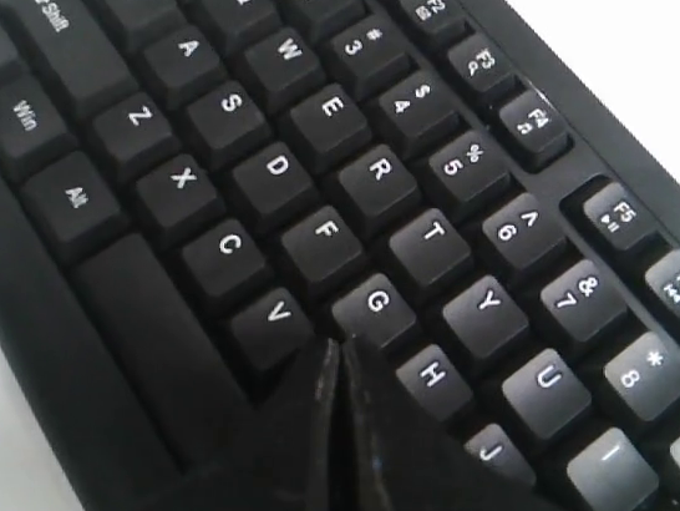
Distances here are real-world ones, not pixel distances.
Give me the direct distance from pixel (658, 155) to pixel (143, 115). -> It's about 5.3 inches.
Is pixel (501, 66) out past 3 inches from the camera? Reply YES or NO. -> YES
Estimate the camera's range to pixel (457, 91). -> Estimated at 5.8 inches.
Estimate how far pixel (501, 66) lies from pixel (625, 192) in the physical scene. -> About 1.6 inches, straight-line.
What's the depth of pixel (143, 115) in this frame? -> Its depth is about 5.5 inches.
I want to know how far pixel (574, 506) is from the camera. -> About 4.7 inches.
